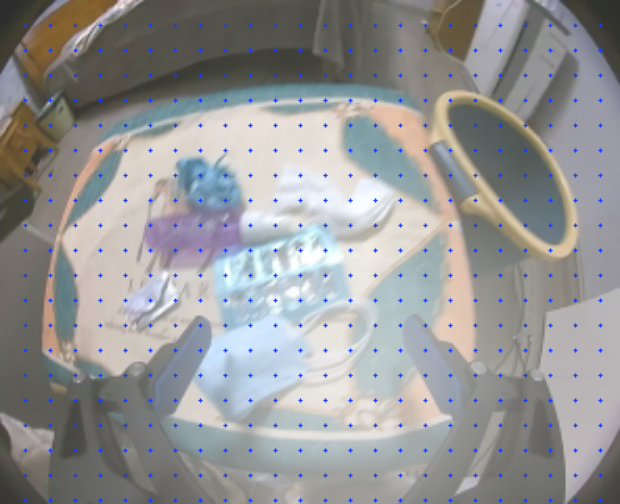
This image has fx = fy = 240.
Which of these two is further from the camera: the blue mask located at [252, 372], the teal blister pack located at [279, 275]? the teal blister pack
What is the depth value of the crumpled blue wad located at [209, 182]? 18.2 cm
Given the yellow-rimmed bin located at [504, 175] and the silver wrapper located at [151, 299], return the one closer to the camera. the silver wrapper
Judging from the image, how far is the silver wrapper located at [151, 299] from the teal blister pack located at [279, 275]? 11.4 cm
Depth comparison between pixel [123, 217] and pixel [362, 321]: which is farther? pixel [123, 217]
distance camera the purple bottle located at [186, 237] 16.8 cm
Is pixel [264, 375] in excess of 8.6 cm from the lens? yes
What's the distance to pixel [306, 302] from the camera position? 16.5 cm
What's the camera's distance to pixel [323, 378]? 14.8 cm
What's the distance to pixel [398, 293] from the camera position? 16.6 cm
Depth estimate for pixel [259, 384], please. 13.6 cm
